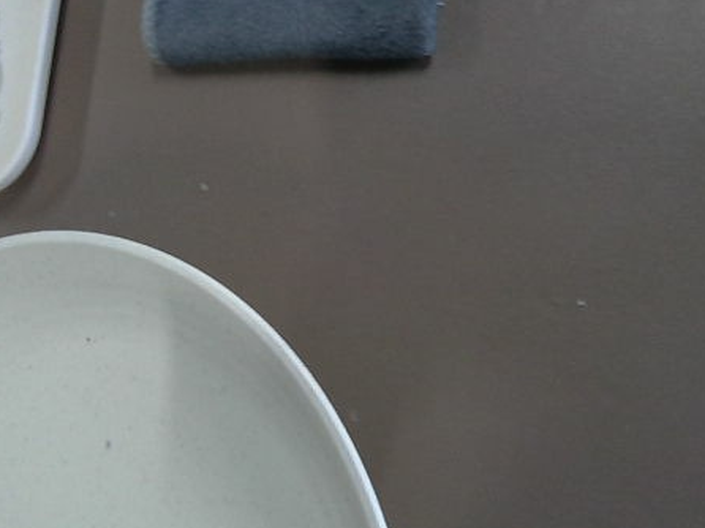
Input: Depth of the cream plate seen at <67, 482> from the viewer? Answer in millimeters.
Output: 198 mm.
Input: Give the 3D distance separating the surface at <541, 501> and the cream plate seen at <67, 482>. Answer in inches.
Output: 6.1 in.
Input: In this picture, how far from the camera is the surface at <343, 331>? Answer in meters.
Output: 0.280 m.
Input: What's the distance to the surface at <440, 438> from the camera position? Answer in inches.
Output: 10.4 in.
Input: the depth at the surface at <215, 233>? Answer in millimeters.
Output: 300 mm.
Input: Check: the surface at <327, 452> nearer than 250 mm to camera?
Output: Yes.
